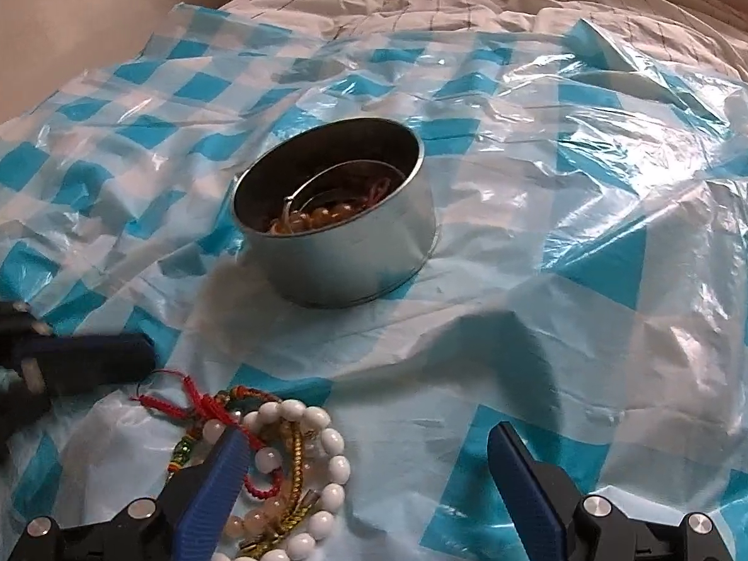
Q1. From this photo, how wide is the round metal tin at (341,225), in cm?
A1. Probably around 8.5 centimetres.

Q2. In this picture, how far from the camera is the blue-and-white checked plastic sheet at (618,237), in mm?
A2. I'd estimate 134 millimetres.

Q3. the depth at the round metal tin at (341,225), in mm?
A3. It's about 145 millimetres away.

